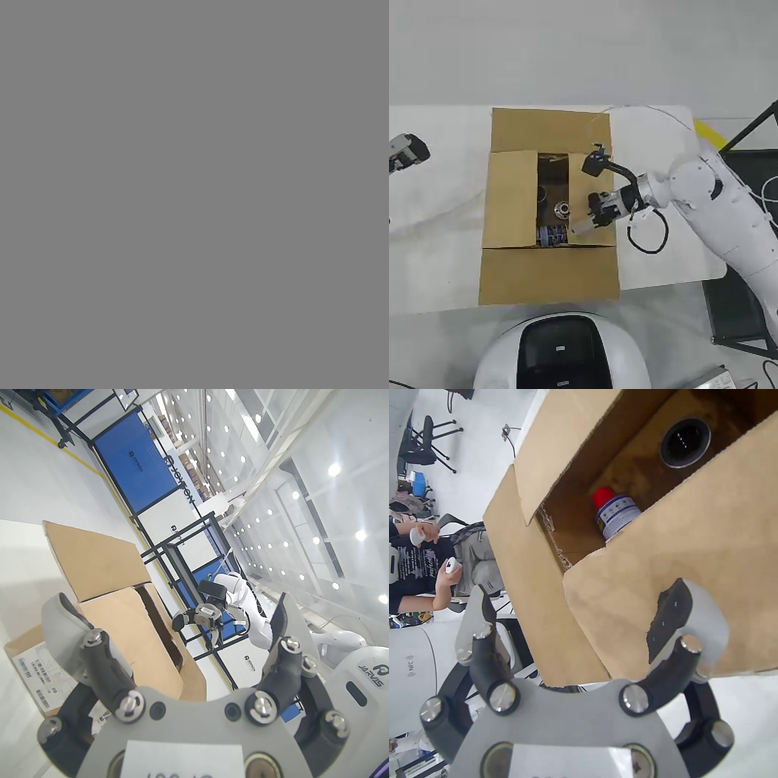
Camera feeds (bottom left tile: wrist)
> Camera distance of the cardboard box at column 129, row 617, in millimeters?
About 323 millimeters
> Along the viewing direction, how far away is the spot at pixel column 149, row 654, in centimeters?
About 32.7 centimeters
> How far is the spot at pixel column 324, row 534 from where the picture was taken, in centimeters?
About 455.4 centimeters
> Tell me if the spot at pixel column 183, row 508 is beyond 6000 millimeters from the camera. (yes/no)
No
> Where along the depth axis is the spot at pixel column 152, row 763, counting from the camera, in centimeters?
About 4.3 centimeters
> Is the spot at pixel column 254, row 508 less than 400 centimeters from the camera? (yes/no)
No
